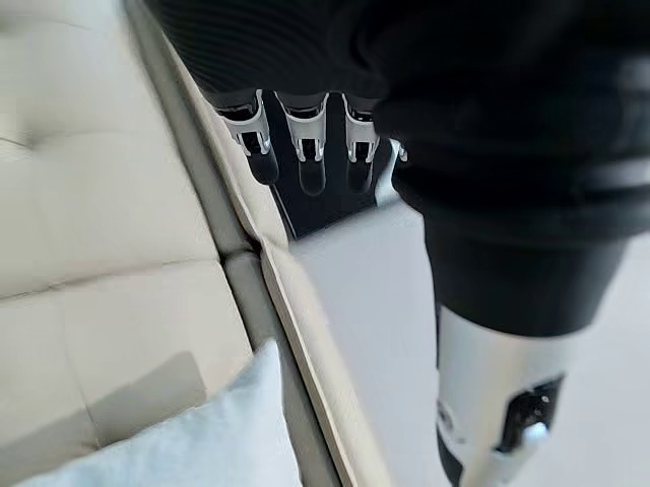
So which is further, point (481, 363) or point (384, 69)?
In terms of distance to the camera, between point (481, 363) and point (384, 69) the larger belongs to point (481, 363).

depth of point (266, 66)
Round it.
From where the picture was taken, point (266, 66) is about 8 cm away.

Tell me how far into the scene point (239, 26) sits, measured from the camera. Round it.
By my estimate, point (239, 26) is 7 cm from the camera.

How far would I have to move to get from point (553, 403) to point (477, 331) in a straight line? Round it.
Between point (553, 403) and point (477, 331), the distance is 3 cm.

